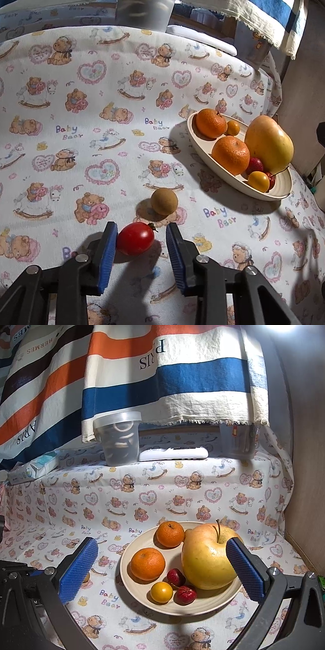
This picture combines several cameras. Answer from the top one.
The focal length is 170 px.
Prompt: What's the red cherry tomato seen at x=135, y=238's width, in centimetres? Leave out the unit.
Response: 2.6

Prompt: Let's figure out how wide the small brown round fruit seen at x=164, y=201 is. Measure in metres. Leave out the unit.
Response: 0.023

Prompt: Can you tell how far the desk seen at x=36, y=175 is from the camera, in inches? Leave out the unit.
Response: 6.2

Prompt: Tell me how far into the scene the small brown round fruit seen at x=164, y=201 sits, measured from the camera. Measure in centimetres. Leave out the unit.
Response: 13.8

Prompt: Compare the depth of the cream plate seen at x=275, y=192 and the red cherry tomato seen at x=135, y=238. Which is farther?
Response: cream plate

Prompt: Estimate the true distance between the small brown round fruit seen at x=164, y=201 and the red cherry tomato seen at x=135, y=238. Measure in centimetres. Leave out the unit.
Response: 4.3

